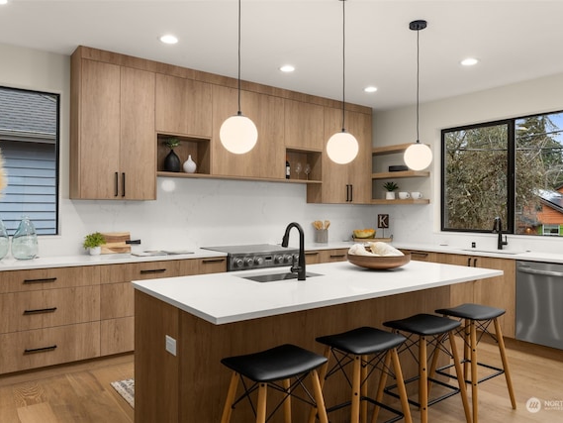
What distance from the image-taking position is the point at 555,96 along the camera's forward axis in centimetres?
458

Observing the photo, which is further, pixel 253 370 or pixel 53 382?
pixel 53 382

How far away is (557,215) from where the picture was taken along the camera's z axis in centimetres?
471

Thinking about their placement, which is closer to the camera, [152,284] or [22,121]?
[152,284]

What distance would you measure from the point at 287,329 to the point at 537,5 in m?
2.69

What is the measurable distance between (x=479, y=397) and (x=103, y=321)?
2.95m

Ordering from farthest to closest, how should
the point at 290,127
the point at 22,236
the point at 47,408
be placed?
the point at 290,127 → the point at 22,236 → the point at 47,408

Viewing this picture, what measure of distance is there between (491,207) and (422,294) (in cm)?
248

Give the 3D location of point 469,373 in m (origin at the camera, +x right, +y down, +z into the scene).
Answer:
(1.48, 1.28, 3.65)

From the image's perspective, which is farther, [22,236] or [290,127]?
[290,127]

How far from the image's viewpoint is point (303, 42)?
381cm

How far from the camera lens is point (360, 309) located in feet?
9.64

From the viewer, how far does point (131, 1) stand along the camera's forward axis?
10.2 feet

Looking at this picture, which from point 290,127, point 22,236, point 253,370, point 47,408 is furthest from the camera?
point 290,127

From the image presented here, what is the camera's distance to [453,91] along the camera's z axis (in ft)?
17.3

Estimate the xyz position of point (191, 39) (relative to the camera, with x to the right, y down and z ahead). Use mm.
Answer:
(-733, -1402, 3770)

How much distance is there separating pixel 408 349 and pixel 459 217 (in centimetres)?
282

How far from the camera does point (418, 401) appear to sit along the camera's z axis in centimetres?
314

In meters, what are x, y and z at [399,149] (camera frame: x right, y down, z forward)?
(1.49, -0.79, 5.86)

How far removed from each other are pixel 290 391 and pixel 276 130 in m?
3.38

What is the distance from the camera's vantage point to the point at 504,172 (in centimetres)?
516

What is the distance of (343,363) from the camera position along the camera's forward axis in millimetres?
2864

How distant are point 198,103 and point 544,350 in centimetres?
400
